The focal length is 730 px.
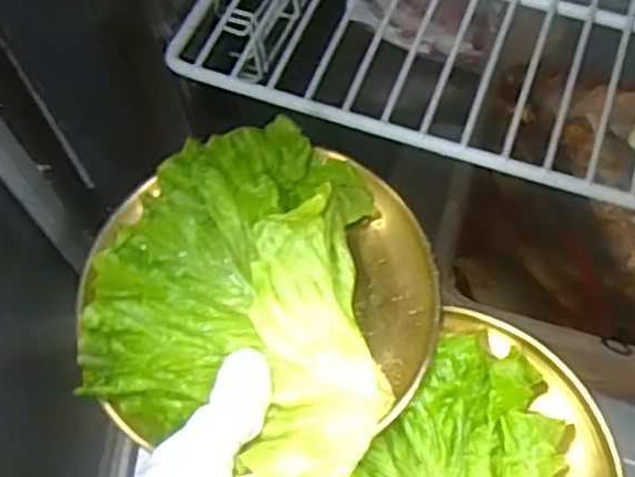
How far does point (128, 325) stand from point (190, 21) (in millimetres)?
233

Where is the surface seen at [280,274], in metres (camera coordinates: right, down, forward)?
(-0.017, 0.017, 0.331)

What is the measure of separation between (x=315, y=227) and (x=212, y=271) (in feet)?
0.20

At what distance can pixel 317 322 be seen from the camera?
0.32 metres

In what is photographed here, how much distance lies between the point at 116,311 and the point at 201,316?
38 millimetres

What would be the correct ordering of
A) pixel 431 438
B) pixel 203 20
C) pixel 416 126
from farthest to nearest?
pixel 203 20 > pixel 416 126 > pixel 431 438

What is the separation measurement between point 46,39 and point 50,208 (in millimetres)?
103

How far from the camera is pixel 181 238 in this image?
365 mm

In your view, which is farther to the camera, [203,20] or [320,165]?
[203,20]

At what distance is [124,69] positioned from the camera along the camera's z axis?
1.533ft

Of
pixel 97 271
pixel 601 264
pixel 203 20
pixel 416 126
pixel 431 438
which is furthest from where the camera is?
pixel 601 264

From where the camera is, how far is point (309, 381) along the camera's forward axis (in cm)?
32.3

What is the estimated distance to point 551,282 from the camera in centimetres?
61.3

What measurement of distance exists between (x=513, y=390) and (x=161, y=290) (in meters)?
0.17

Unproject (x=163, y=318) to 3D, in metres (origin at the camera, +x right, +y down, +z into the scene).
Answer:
(-0.070, 0.037, 0.338)

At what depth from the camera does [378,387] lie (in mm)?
317

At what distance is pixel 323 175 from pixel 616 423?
0.36m

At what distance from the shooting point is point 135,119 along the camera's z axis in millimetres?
495

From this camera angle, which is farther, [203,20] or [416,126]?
[203,20]

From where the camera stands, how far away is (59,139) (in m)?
0.45

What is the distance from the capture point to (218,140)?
0.38m

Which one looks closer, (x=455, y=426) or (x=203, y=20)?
(x=455, y=426)

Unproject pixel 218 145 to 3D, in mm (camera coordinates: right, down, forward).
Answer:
(-50, -47, 374)
